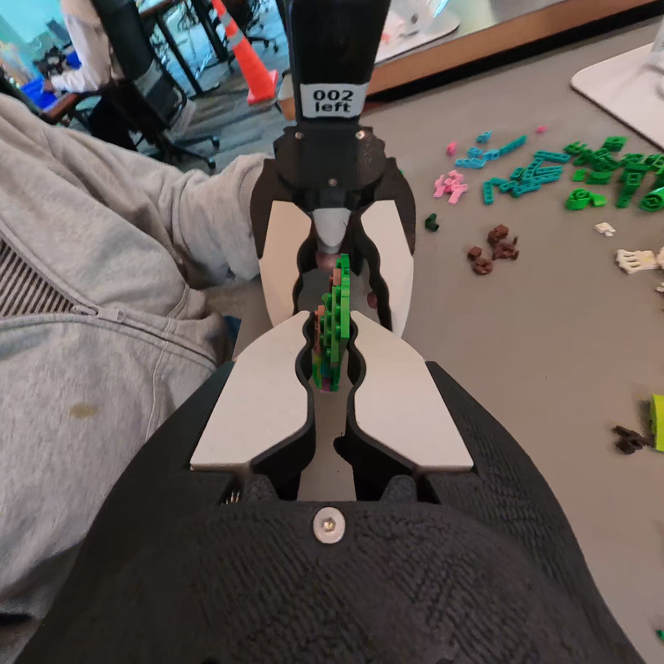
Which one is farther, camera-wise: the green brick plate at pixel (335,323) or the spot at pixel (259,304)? the spot at pixel (259,304)
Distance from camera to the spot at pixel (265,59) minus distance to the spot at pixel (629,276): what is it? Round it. approx. 302 cm
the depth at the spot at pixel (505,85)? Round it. approx. 39 cm
